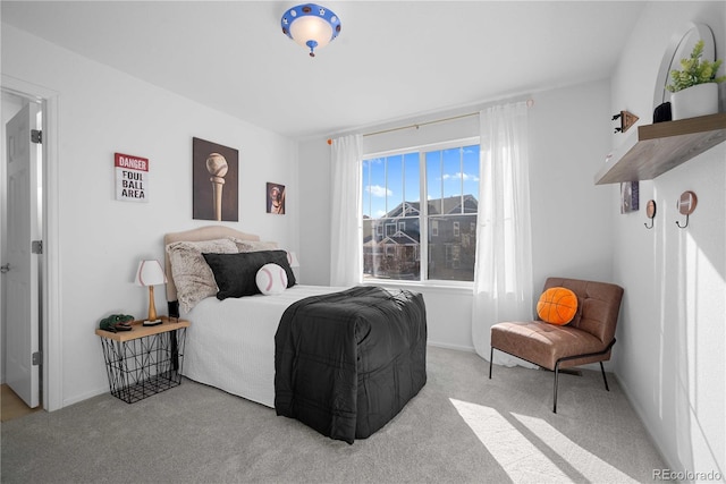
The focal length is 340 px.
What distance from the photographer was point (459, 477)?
1.66 m

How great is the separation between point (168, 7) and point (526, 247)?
3287mm

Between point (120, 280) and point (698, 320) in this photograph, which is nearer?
point (698, 320)

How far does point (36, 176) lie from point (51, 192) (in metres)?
0.18

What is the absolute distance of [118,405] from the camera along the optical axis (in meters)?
2.44

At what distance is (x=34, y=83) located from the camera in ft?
7.56

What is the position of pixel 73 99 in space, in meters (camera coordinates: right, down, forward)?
(-2.14, -1.05, 2.50)

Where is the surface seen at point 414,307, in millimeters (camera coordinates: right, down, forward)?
(396, 504, 2604)

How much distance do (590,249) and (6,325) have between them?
16.3ft

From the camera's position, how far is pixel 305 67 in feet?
9.08

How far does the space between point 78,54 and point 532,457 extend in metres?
4.02

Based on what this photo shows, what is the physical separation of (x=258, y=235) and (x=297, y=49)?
225 cm

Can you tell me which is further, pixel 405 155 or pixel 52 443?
pixel 405 155

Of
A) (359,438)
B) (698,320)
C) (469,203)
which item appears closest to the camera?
(698,320)

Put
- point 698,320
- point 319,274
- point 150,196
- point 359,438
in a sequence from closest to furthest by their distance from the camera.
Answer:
1. point 698,320
2. point 359,438
3. point 150,196
4. point 319,274

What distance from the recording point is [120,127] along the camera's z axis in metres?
2.79

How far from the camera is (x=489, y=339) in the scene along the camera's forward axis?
131 inches

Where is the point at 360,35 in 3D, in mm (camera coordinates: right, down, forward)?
(-20, -1422, 2338)

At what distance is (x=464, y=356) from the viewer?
341cm

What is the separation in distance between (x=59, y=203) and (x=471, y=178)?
3.61m

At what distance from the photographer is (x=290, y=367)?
84.5 inches

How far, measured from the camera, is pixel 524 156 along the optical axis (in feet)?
10.5
